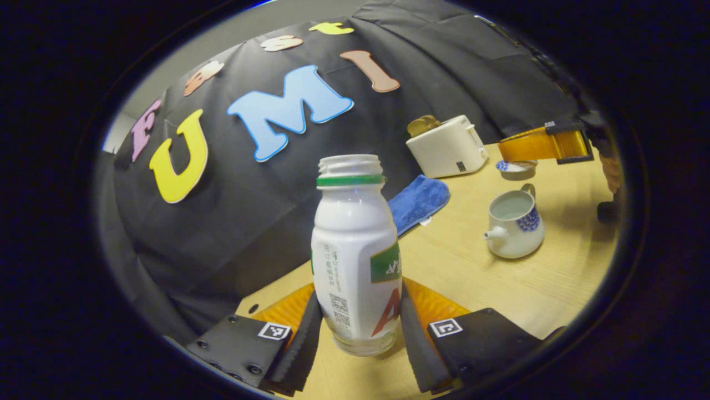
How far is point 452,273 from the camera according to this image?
20.8 cm

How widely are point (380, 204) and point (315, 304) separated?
0.08 meters

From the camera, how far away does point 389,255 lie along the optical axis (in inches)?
3.45

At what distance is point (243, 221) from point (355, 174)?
541 millimetres

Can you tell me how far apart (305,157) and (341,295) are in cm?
49.3

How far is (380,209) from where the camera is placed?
0.09 metres

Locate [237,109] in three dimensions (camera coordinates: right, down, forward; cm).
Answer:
(-40.6, -36.5, 42.6)

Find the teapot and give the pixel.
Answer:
(516,225)

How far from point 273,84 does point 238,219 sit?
546 millimetres

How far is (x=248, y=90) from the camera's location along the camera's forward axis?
0.42 meters

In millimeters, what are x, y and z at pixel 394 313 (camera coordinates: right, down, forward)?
(26, 85, 98)

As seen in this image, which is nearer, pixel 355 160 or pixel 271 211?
pixel 355 160

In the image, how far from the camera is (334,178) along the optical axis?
87 mm

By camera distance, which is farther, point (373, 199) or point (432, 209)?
point (432, 209)

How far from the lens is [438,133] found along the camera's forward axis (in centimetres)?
43.2

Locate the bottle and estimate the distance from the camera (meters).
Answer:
(358, 255), 0.080 meters

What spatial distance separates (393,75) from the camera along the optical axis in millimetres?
576

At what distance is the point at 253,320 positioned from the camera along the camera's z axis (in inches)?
2.38

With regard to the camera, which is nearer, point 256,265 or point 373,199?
point 373,199
